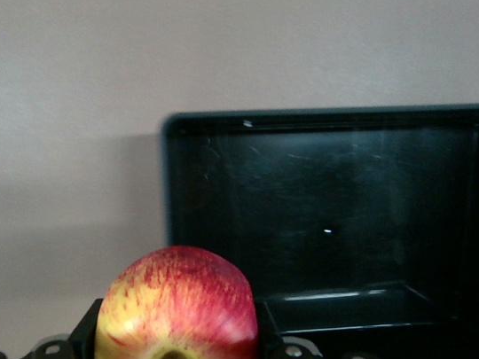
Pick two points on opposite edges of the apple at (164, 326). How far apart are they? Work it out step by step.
Physical size ≈ 6.3 cm
Endpoints: (97, 326), (257, 326)
Size in pixels = 257 - 97 = 160 px
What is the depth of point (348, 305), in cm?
36.6
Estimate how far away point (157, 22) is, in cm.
31.2
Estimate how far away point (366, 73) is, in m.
0.33
